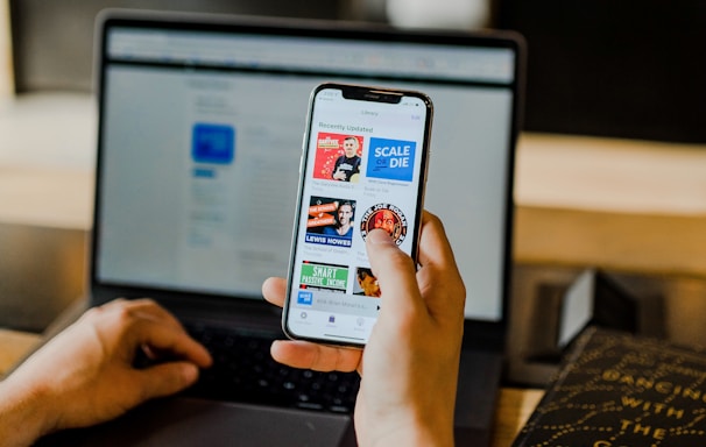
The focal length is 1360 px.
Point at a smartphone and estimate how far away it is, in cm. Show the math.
Location: (352, 205)
Endpoints: (319, 340), (382, 89)
Size in the image = √((382 − 319)² + (340 − 89)²) = 259 px
Actual size ≈ 14.4 cm
Depth = focal length × actual size ÷ size in the image = 1360 × 14.4 ÷ 259 = 75.6 cm
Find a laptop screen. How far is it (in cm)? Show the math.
Location: (251, 146)
Endpoints: (100, 156), (513, 135)
Size in the image = √((513 − 100)² + (156 − 135)²) = 414 px
Actual size ≈ 29.7 cm
Depth = focal length × actual size ÷ size in the image = 1360 × 29.7 ÷ 414 = 97.6 cm
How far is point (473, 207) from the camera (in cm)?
94.5
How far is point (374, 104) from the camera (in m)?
0.755
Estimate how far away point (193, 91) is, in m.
0.977
